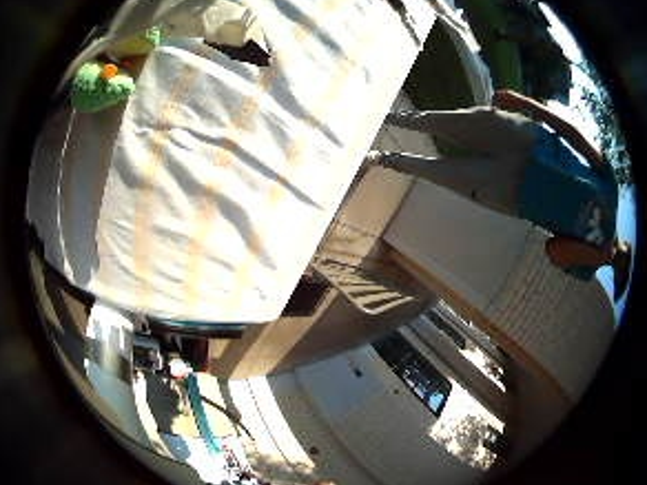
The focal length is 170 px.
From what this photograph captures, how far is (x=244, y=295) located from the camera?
0.22 metres

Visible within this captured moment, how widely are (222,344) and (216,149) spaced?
1.93 m

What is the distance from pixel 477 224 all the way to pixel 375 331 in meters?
3.33

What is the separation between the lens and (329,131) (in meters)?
0.16

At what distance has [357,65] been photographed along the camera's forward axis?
12.2cm

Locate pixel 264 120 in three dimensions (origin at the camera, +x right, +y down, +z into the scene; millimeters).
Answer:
(-55, -109, 122)

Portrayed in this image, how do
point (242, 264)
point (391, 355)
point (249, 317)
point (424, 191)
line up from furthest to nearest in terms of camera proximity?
point (391, 355) → point (424, 191) → point (249, 317) → point (242, 264)

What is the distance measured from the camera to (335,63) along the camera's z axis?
11.2 cm

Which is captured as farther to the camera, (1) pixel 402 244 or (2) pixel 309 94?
(1) pixel 402 244

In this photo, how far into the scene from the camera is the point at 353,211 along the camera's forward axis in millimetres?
1256

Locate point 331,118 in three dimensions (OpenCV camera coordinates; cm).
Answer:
(0.8, -13.3, 15.0)

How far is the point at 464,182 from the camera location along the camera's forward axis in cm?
48.5

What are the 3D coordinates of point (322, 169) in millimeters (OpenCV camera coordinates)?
(-2, -83, 181)

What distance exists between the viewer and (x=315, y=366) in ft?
9.58

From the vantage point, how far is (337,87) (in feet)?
0.43

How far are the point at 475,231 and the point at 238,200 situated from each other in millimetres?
1536

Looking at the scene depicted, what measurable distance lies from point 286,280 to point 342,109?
238 millimetres

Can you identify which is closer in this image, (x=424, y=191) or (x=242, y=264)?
(x=242, y=264)

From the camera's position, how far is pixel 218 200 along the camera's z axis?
0.14m

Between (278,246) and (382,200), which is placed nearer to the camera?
(278,246)

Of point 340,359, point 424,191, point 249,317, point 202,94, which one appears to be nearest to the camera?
point 202,94

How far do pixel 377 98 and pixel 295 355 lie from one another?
9.454 feet

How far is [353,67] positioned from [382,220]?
1.48 m
